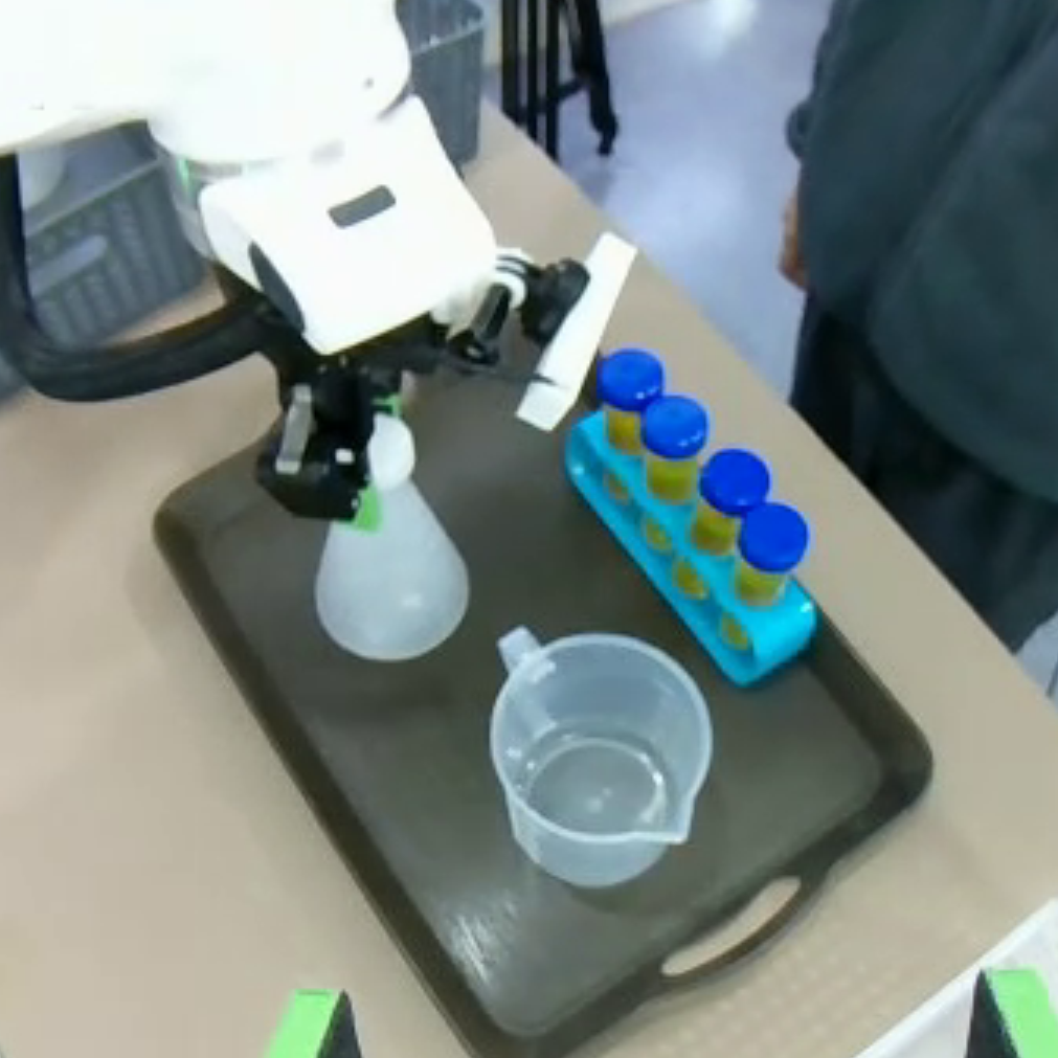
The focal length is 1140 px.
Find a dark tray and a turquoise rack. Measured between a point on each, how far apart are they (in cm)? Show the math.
Dark tray: at (532, 962), depth ≈ 56.1 cm
Turquoise rack: at (748, 638), depth ≈ 59.6 cm
Gap across the image ≈ 19.8 cm
Depth gap = 59.6 − 56.1 = 3.5 cm
Total distance = √(gap across the image² + depth gap²) = √(19.8² + 3.5²) = 20.1 cm
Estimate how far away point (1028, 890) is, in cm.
59.5
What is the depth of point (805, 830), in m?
0.597
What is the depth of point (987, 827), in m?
0.608
